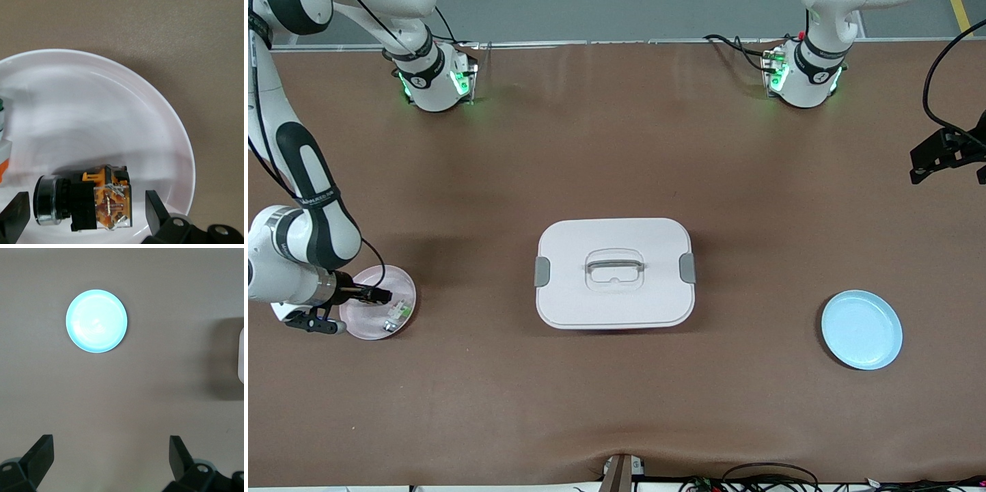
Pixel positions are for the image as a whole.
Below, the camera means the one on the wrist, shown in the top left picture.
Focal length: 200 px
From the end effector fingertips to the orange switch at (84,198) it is 3 cm.
